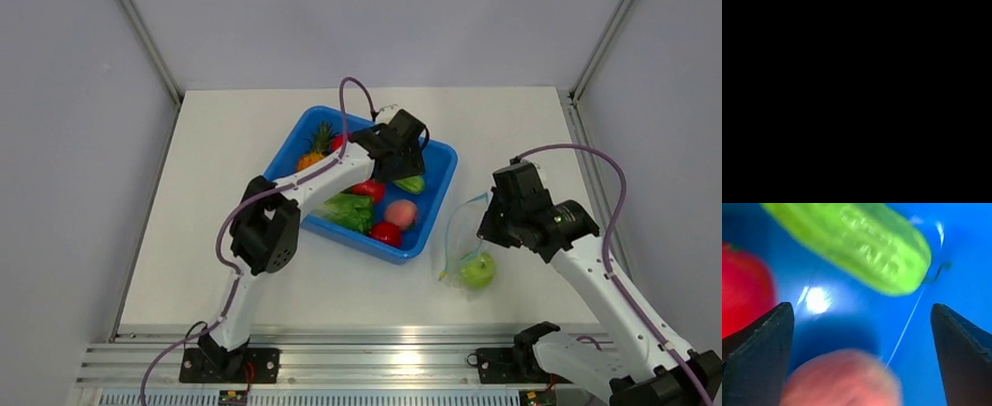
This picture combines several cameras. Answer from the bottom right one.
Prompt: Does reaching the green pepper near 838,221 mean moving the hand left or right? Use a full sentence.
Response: Relative to my fingers, the green pepper near 838,221 is on my left.

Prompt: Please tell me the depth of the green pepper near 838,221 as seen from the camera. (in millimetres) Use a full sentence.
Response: Measured from the camera, the green pepper near 838,221 is 177 mm away.

